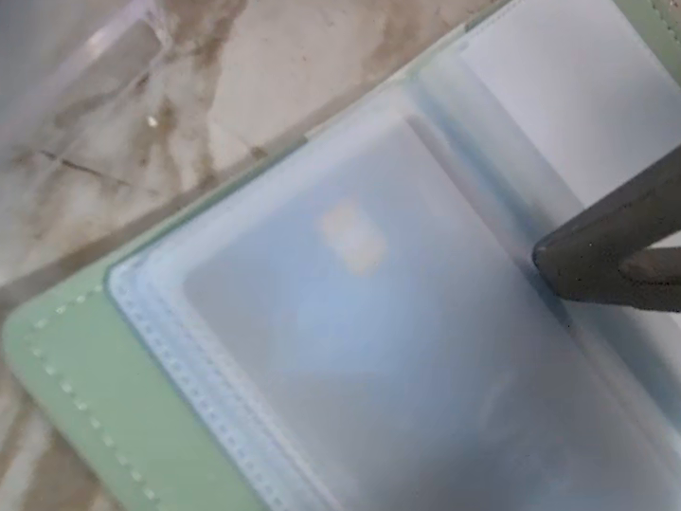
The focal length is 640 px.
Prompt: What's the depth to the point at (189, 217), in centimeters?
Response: I'd say 10.6 cm.

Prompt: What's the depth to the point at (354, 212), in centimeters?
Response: I'd say 11.2 cm.

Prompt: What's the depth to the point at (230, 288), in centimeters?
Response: I'd say 10.1 cm.

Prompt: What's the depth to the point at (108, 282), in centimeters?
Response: I'd say 9.7 cm.

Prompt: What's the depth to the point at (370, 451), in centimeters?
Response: I'd say 9.8 cm.

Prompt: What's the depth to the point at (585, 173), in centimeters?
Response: I'd say 13.4 cm.

